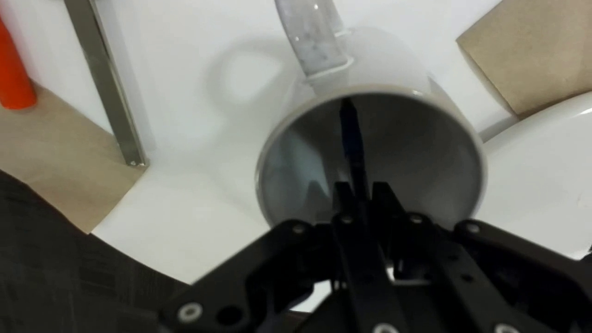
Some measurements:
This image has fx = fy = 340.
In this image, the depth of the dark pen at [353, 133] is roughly 18.8cm.
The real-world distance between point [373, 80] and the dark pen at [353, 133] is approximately 7.4cm.
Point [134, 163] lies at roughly 27.4cm from the camera.
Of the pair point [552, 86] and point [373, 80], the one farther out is point [552, 86].
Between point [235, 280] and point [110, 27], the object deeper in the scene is point [110, 27].
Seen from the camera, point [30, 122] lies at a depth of 27.3cm.
